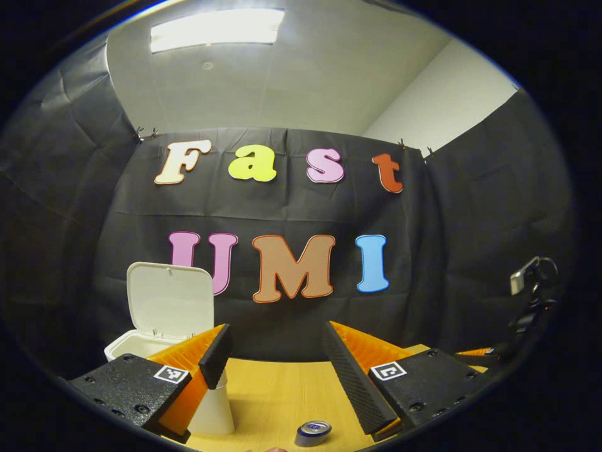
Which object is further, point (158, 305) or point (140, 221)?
point (140, 221)

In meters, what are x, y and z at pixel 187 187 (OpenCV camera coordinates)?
(-0.511, -0.203, 0.778)

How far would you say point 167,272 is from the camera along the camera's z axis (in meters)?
0.316

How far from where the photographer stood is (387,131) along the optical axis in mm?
1595

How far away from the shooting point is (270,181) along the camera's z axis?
0.858 meters

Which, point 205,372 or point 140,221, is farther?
point 140,221

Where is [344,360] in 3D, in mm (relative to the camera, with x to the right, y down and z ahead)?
(29, 88, 89)

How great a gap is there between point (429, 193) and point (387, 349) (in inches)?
42.37

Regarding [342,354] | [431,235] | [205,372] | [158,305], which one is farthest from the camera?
[431,235]

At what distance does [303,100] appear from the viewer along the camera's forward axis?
5.352 ft

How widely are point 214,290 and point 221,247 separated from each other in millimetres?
194

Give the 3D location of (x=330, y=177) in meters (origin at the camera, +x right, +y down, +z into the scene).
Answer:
(0.139, -0.251, 0.892)

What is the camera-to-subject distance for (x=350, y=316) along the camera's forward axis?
68.8 centimetres

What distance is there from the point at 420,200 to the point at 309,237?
0.609 m

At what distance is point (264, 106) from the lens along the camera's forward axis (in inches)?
67.37

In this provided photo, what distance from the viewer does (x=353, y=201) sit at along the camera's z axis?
85.0 cm

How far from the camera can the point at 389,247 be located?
78.8 cm

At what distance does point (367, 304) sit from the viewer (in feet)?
2.315

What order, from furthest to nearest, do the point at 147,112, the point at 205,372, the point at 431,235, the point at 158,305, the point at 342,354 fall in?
the point at 147,112 → the point at 431,235 → the point at 158,305 → the point at 342,354 → the point at 205,372

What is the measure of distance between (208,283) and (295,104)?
2.060m

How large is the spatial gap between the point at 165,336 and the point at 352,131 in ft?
8.119

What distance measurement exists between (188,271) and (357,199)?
0.742m

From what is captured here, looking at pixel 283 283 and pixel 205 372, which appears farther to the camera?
pixel 283 283
